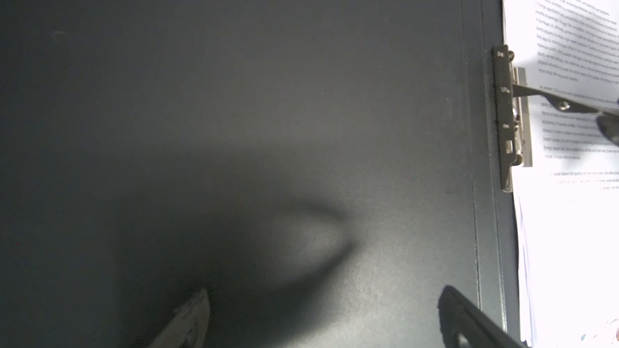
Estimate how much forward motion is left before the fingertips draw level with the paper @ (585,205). approx. 10.5 cm
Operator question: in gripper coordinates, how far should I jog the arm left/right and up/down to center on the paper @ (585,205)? right 23.3 cm and down 3.2 cm
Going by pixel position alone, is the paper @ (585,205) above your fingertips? yes
